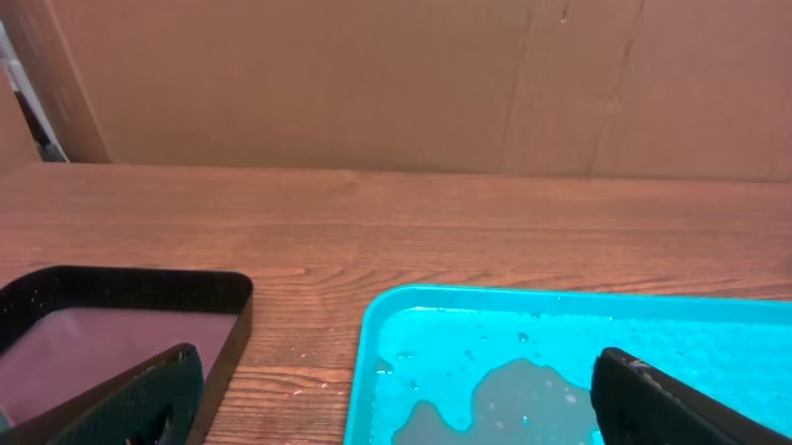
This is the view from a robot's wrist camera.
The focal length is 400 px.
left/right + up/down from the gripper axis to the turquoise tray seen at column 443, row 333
Right: 1.5 in, then down: 5.9 in
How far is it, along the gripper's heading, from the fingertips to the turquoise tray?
7.2 in
